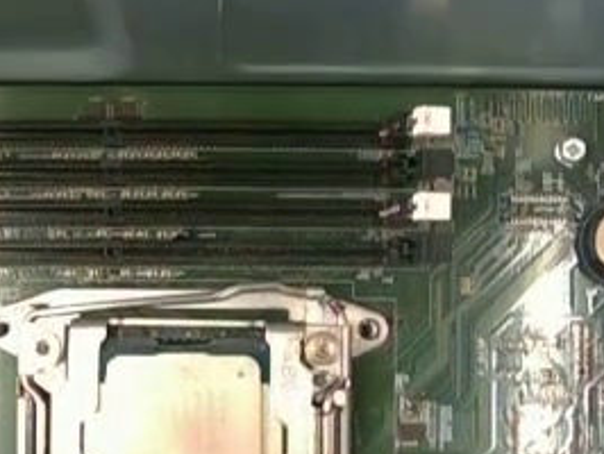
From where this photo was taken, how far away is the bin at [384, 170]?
The camera can't see the bin from here.

Point to a green board, then give the depth in mm.
[534, 391], 234mm

Can you measure pixel [403, 441] to pixel [350, 137]?
Measured in 3D, the distance from pixel [403, 441] to pixel [350, 137] is 78mm.

